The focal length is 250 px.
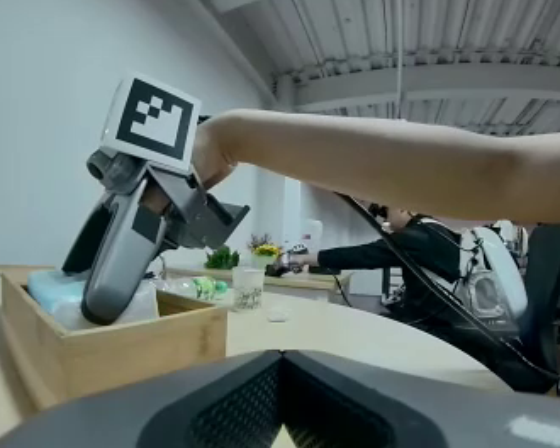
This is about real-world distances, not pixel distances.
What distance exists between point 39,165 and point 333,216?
4101 millimetres

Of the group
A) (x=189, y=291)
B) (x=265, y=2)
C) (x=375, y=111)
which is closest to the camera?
(x=189, y=291)

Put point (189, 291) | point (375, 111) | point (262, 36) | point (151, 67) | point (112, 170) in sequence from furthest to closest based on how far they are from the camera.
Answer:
1. point (375, 111)
2. point (262, 36)
3. point (151, 67)
4. point (189, 291)
5. point (112, 170)

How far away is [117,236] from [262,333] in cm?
29.2

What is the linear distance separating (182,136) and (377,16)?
2723 millimetres

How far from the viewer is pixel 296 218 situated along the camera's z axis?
2.863 metres

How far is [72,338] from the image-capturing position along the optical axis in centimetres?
9.1

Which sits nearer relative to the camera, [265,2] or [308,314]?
[308,314]

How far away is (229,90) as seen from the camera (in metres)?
2.141

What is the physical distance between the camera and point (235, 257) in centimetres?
161.9

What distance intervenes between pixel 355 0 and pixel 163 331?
2.713 meters

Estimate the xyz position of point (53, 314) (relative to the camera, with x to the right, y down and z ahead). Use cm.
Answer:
(-13.1, 5.2, 11.4)

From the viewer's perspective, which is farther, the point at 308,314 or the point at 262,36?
the point at 262,36

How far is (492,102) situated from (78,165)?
4424 millimetres

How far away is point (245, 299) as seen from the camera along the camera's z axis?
49.3cm

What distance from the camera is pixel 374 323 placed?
44.9 cm

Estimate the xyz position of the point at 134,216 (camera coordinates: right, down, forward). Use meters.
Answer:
(-0.093, -0.005, 0.151)

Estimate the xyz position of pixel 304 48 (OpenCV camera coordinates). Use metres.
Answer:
(0.271, -1.901, 2.458)

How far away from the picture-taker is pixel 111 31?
1047 millimetres

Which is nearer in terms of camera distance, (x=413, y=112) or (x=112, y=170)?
(x=112, y=170)

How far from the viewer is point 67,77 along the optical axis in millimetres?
891

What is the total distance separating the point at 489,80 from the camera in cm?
211.0

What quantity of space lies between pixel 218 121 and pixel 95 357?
0.210 meters
